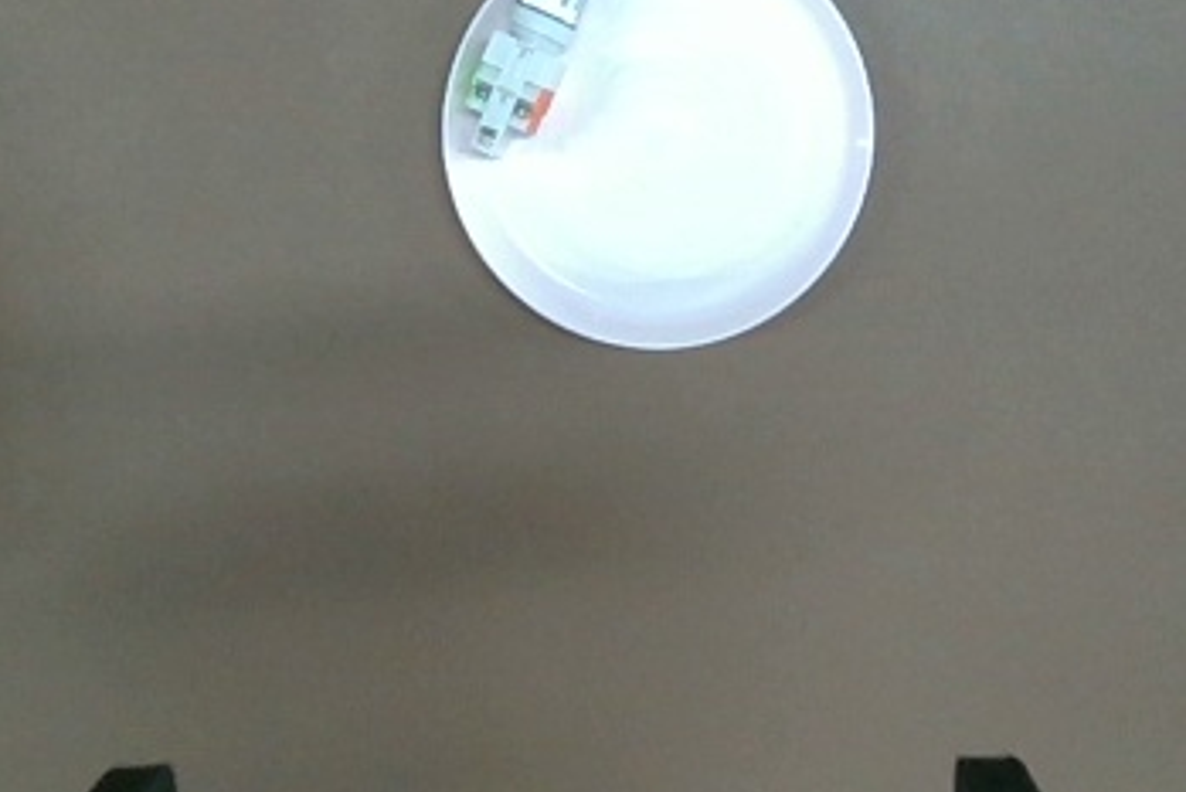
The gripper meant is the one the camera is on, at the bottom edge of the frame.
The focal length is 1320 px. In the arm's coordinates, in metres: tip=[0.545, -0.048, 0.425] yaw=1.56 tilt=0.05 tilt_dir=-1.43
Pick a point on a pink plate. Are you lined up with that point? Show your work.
Pink plate: pixel (711, 164)
Spot straight below the gripper: (663, 325)
Gap right in the image ≈ 0.022 m
Gap up in the image ≈ 0.070 m
Image right, in the arm's axes = (cos(yaw), sin(yaw)) = (cos(1.56), sin(1.56)) = (0.011, 1.000)
Image up, in the arm's axes = (-sin(yaw), cos(yaw)) = (-1.000, 0.011)
Move = gap right × image right + gap up × image up = 0.022 × (0.011, 1.000) + 0.070 × (-1.000, 0.011) = (-0.070, 0.023) m
New position = tip + move = (0.545, -0.048) + (-0.070, 0.023) = (0.475, -0.025) m
Length of the move = √((-0.070)² + 0.023²) = 0.074 m
Lined up (within 0.02 m)? 0.074 ≥ 0.02, so no
